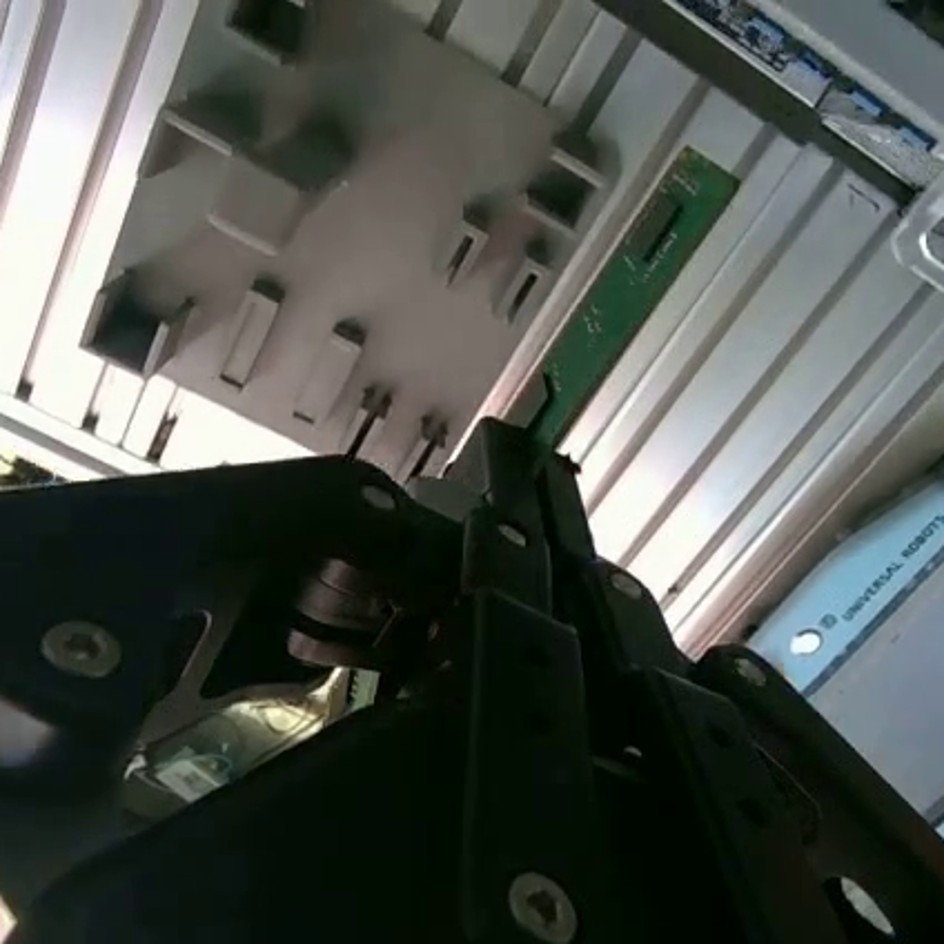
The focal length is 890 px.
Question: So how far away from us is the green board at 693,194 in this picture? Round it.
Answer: I'd estimate 16 cm.

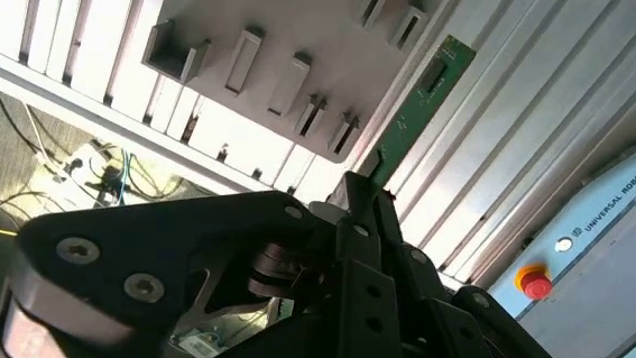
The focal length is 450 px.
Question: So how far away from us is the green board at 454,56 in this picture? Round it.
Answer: I'd estimate 16 cm.

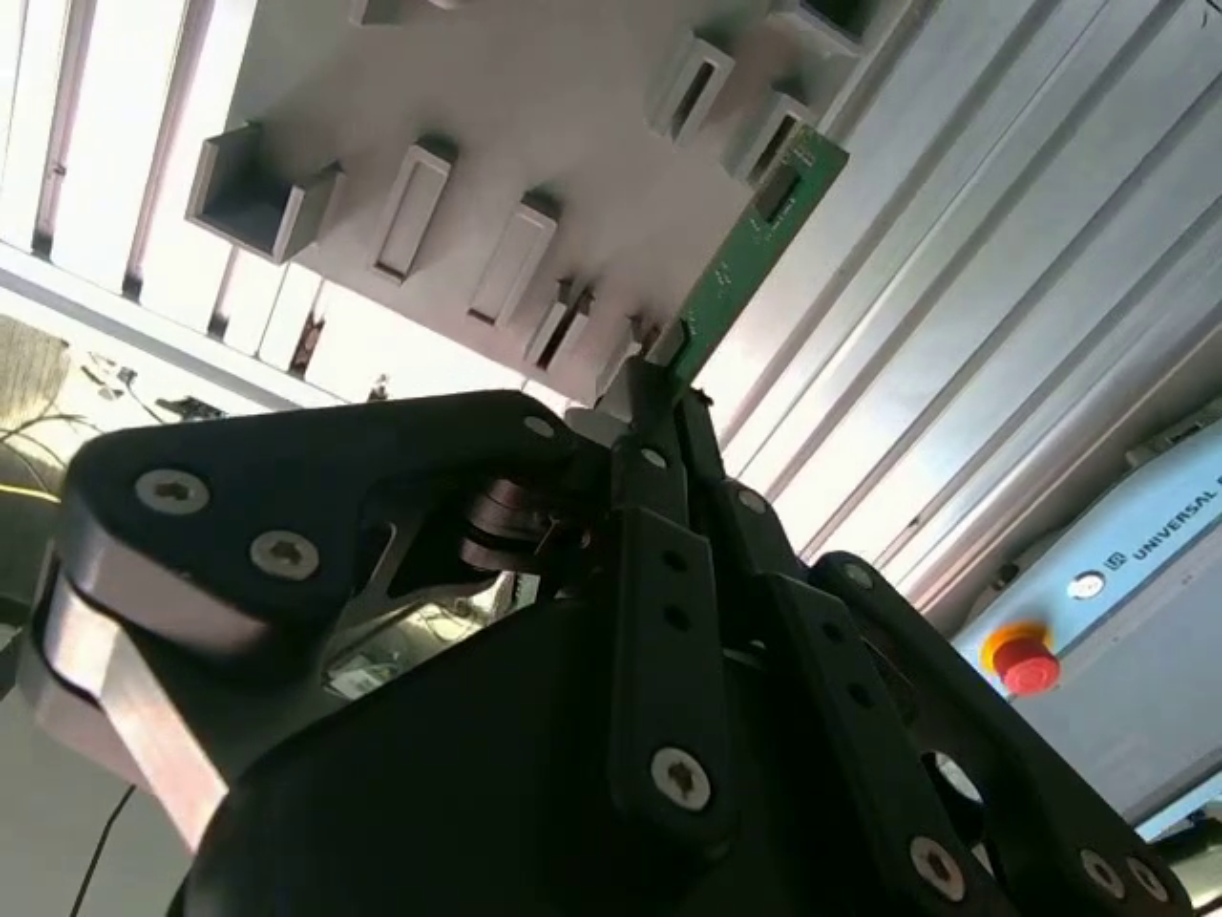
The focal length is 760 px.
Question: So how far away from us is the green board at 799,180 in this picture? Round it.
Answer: I'd estimate 16 cm.

